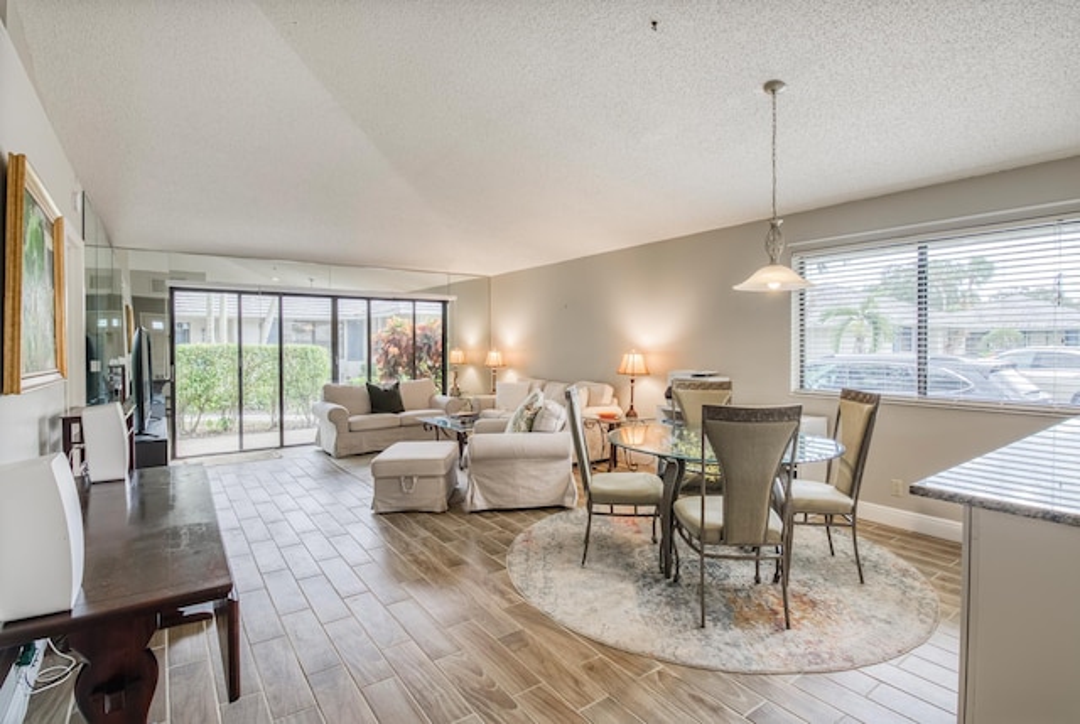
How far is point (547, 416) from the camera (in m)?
4.34
